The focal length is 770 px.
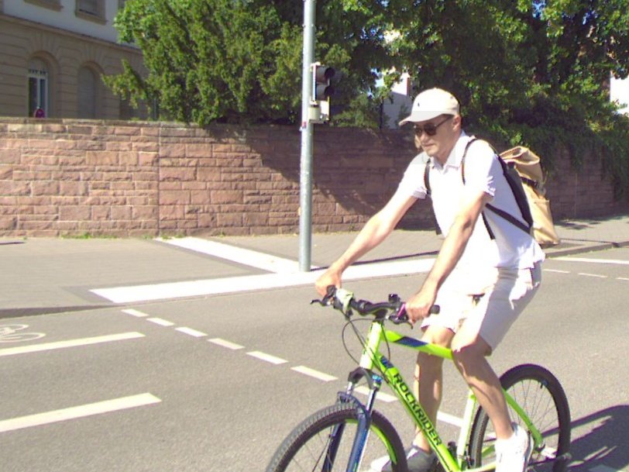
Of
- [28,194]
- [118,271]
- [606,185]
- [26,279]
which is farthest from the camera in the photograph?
[606,185]

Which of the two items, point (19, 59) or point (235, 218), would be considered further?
point (19, 59)

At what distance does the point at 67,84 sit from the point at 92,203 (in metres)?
16.9

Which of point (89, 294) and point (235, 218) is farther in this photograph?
point (235, 218)

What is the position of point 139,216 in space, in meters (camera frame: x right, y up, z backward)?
(-3.56, 0.41, -15.98)

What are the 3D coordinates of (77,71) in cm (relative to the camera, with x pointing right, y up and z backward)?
(-975, 654, -3189)

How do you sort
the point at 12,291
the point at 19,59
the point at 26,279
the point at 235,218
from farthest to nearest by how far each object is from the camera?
the point at 19,59 > the point at 235,218 > the point at 26,279 > the point at 12,291

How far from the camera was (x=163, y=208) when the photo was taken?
16116 mm

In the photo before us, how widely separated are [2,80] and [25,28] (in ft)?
7.31

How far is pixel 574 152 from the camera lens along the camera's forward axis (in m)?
22.6

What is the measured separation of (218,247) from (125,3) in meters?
6.48

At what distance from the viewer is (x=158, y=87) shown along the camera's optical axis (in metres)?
16.4

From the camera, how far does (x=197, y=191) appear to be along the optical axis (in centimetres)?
1632

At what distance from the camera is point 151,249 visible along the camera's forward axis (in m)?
14.0

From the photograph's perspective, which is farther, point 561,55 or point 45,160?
point 561,55

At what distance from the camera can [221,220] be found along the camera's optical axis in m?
16.5

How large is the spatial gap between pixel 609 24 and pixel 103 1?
21527 mm

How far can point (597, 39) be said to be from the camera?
33.9m

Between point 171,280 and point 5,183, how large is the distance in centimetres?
609

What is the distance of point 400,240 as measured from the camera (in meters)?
3.20

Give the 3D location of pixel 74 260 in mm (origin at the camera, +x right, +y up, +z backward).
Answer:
(-3803, -339, -12585)

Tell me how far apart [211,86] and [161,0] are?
2.11 metres

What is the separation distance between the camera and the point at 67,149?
50.9 feet
